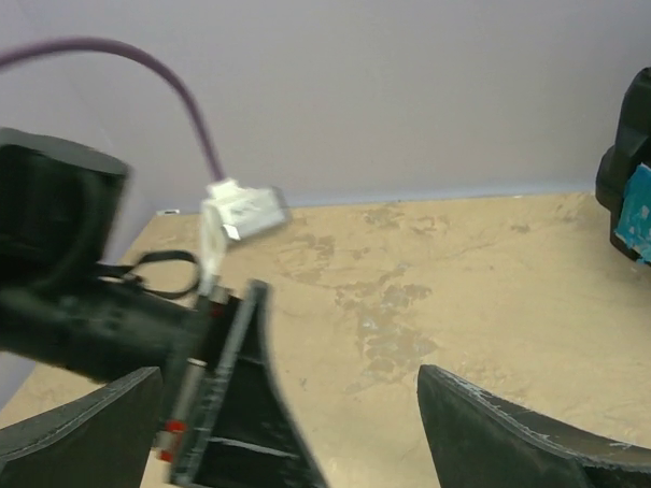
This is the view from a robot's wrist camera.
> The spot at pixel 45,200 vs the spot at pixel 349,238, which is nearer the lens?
The spot at pixel 45,200 sits closer.
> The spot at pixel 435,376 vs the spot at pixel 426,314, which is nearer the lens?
The spot at pixel 435,376 sits closer.
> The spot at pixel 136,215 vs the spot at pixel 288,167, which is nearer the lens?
The spot at pixel 288,167 sits closer.
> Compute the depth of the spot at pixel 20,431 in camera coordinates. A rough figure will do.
Looks like 8 centimetres.
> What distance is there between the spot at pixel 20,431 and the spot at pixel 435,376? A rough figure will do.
Straight line: 10 centimetres.
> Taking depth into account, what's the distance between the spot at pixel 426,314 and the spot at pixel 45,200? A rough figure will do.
The distance is about 45 centimetres.
